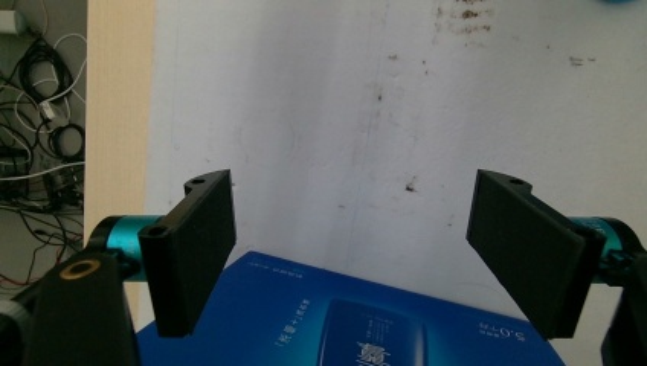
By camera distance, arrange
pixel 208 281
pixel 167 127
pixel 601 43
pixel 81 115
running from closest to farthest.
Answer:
pixel 208 281, pixel 601 43, pixel 167 127, pixel 81 115

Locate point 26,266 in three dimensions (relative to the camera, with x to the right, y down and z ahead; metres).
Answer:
(-1.154, 0.323, 1.277)

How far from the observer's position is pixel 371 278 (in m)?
0.28

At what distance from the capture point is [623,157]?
0.23m

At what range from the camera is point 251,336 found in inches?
7.39

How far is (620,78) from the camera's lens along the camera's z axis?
22.7 cm

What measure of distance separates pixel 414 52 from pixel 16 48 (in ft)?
4.97

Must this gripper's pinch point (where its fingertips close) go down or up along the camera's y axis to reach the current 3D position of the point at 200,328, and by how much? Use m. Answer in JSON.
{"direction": "down", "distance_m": 0.075}

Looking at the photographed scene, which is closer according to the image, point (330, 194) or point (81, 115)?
point (330, 194)

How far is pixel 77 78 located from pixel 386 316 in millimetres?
1344

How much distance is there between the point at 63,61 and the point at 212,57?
120.4 cm

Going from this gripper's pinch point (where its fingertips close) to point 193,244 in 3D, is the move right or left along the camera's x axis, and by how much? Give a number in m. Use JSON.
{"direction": "left", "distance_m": 0.040}

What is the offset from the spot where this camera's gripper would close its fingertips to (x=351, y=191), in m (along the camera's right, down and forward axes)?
(0.014, -0.001, 0.163)

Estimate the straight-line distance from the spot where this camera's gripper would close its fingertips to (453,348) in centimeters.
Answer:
15.3

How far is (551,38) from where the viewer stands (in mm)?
232

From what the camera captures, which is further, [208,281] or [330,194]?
[330,194]

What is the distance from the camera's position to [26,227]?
4.082 feet

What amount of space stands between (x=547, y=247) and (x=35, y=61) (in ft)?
5.16

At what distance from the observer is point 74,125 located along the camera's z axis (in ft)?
3.78

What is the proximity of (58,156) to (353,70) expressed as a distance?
1.33 metres

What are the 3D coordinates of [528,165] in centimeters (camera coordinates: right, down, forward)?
(15.3, -1.3, 24.6)

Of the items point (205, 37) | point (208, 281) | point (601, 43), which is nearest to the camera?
point (208, 281)

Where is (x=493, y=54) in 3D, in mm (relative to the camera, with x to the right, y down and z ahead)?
(124, -95, 241)

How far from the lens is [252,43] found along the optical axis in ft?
0.91

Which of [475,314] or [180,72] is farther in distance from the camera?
[180,72]

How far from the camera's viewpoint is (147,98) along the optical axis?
1.065 feet

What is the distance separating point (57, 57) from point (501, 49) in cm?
141.9
